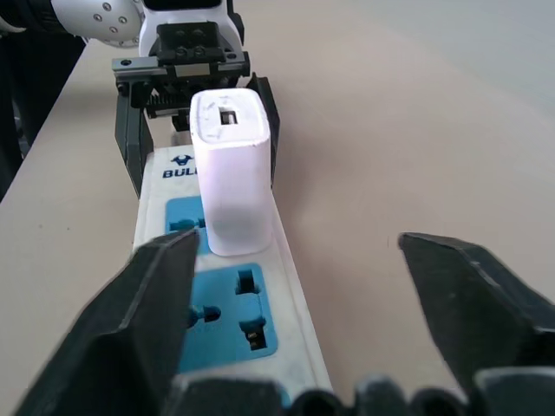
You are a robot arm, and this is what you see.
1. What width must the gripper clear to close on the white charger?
Something like 0.024 metres.
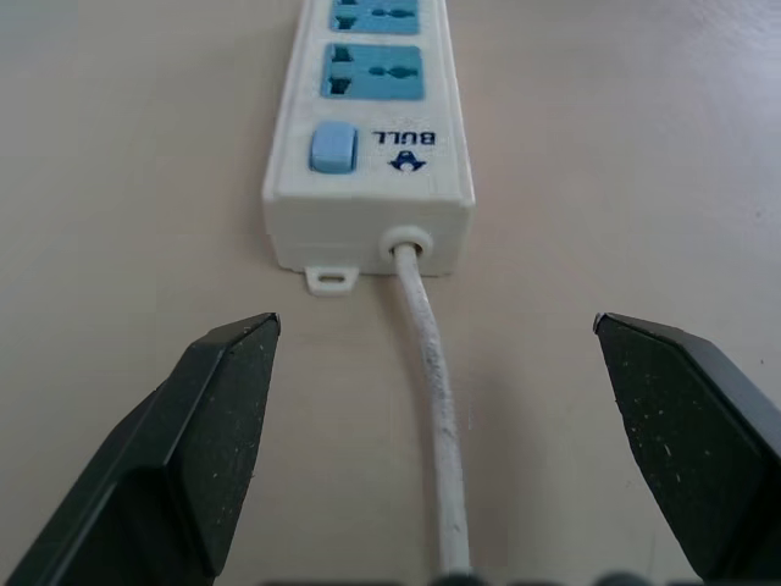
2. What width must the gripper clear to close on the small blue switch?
Something like 0.012 metres.
